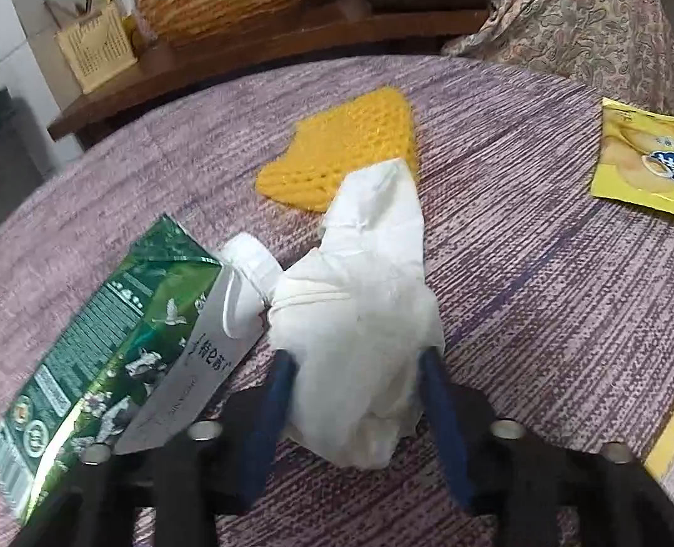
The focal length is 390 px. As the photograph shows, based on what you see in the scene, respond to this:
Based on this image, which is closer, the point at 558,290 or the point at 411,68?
the point at 558,290

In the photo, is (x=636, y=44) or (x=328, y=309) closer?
(x=328, y=309)

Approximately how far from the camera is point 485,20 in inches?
17.28

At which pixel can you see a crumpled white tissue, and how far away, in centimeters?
(363, 304), 11.4 centimeters

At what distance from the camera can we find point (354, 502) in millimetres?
111

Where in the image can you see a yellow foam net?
(344,148)

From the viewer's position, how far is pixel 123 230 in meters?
0.227

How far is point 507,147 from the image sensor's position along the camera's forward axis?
20.6cm

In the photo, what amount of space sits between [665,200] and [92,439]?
269 mm

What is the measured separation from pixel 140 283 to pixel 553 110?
0.893 feet

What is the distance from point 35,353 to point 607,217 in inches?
13.09

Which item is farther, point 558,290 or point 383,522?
point 558,290

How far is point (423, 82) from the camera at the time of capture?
0.272 meters

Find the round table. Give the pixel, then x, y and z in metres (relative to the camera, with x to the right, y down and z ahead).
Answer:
(563, 279), at (0.098, 0.003, 0.146)

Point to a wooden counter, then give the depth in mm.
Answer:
(257, 48), 492 mm

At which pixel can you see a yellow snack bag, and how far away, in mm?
[663, 167], 156 mm

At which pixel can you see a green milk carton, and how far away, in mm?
(107, 341), 107 mm

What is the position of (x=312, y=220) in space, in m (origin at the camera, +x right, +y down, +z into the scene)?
(-0.013, -0.027, 0.195)

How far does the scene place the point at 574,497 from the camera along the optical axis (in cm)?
5.9

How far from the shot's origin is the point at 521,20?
42.6 centimetres

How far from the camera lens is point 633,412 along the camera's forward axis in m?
0.104

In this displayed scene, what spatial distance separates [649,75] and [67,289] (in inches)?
33.54

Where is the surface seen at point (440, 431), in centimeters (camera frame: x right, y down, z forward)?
(2.5, 3.9, 8.5)
